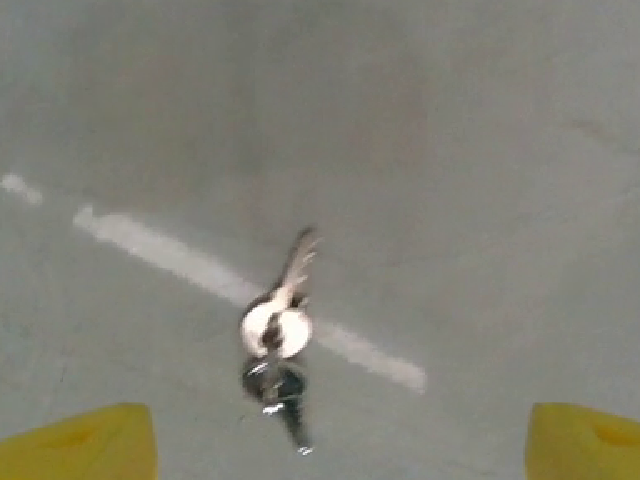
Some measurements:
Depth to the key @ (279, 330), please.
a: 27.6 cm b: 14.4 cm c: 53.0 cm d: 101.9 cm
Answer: b
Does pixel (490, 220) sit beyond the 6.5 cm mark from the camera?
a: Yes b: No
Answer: a
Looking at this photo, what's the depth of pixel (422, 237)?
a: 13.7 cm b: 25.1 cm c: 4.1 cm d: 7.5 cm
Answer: a
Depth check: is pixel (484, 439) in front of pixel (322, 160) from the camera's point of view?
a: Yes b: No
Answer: b
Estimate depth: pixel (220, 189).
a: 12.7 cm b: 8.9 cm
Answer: a
